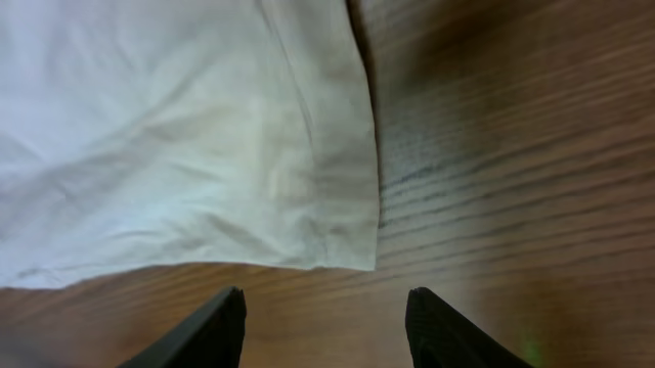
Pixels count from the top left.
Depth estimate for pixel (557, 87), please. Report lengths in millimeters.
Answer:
121 mm.
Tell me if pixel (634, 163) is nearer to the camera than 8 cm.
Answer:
Nope.
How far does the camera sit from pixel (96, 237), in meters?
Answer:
0.231 m.
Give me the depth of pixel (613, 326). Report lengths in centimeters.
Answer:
17.7 cm.
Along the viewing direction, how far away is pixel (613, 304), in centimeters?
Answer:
16.9 cm.
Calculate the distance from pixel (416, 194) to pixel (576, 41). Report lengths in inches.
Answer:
3.3 in.
